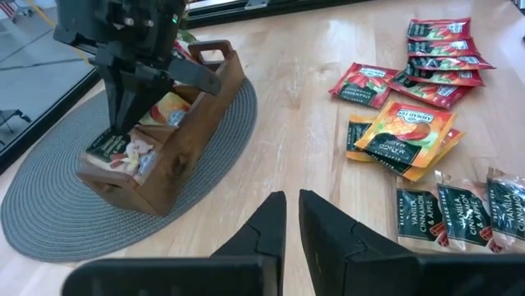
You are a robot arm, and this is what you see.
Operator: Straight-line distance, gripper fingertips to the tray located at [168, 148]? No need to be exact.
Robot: 20 centimeters
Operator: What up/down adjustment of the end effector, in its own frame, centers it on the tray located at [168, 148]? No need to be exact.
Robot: down by 4 centimeters
